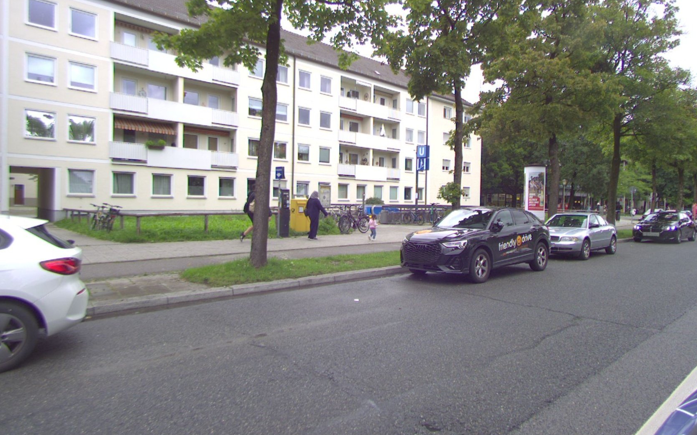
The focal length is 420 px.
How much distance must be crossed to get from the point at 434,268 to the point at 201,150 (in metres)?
23.8

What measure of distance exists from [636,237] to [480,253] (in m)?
17.3

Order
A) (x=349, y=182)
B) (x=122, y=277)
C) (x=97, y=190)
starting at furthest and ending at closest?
(x=349, y=182) → (x=97, y=190) → (x=122, y=277)

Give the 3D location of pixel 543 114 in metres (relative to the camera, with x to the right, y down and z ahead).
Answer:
(8.16, -4.15, 17.09)

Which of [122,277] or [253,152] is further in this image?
[253,152]

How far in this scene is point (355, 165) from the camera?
37.6 metres

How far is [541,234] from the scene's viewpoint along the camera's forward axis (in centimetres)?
1003

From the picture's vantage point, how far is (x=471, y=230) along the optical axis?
8496mm

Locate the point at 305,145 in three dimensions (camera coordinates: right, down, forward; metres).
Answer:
(-3.54, -5.73, 34.15)

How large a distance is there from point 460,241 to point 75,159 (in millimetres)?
23855

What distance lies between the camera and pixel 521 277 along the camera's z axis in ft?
29.6

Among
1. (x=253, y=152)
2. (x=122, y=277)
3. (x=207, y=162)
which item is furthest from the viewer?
(x=253, y=152)

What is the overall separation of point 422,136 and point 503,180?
79.5 ft

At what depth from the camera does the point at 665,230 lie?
18.7 meters

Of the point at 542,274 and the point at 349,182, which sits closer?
the point at 542,274

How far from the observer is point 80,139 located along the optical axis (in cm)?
2397

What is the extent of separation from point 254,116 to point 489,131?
746 inches

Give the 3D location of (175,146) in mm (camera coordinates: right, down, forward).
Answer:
(-11299, -4478, 27258)

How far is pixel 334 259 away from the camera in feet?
35.0

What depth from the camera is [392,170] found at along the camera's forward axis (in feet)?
134

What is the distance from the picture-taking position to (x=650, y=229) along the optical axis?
19.1m

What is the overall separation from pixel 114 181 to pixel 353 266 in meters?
21.7

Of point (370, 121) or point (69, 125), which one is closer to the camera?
point (69, 125)
